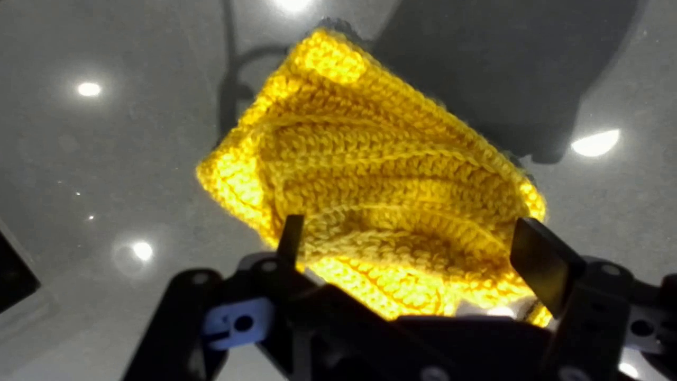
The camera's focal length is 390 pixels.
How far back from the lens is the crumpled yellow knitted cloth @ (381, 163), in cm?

18.4 centimeters.

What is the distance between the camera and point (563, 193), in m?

It's roughly 0.236 meters from the lens.

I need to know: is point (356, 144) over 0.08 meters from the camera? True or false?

True

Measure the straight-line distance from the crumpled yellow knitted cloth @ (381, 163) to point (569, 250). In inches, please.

It's about 3.4 inches.

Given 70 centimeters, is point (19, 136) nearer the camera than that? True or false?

True

